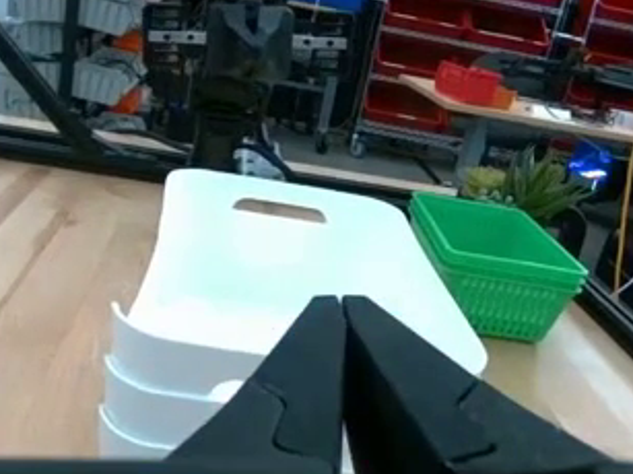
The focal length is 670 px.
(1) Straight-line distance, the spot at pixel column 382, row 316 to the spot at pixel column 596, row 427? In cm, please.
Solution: I'd say 41.0 centimetres.
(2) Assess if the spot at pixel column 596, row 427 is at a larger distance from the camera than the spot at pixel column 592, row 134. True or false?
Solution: False
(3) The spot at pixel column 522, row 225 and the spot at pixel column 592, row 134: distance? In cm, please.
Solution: Roughly 210.8 centimetres.
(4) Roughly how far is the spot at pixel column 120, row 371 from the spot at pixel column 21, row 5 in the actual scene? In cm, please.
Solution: My estimate is 256.1 centimetres.
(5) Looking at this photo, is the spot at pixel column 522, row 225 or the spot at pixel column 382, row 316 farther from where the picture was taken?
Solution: The spot at pixel column 522, row 225 is the more distant one.
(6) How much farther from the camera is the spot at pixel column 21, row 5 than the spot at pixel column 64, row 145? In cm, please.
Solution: 166.3 centimetres farther.
